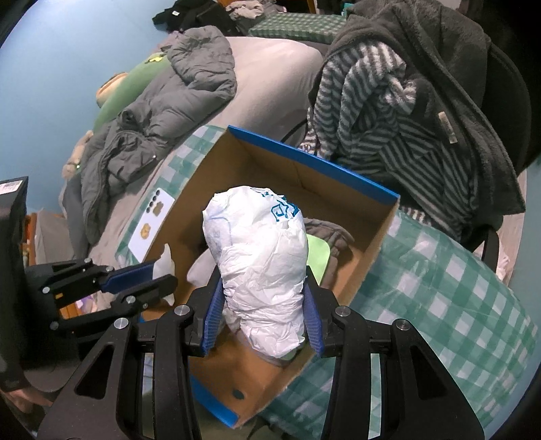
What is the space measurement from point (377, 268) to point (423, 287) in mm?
79

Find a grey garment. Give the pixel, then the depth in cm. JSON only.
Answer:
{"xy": [328, 233], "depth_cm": 22.3}

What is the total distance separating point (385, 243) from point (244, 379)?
286mm

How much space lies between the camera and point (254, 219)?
110mm

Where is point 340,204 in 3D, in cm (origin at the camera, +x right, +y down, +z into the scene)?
(10.7, -1.9, 26.9)

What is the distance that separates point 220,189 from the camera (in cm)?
30.4

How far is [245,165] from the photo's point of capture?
1.045 feet

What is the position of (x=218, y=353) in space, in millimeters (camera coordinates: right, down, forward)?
(-69, 214, 278)

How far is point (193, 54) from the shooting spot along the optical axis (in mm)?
816

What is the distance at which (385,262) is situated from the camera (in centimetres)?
24.3

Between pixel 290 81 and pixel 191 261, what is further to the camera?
pixel 290 81

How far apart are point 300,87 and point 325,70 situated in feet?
2.176

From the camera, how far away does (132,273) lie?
143 millimetres

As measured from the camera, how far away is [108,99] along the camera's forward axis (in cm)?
103.8

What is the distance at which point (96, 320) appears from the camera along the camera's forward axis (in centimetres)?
8.5

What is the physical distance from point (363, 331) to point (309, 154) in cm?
17.4

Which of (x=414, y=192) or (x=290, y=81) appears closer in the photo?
(x=414, y=192)
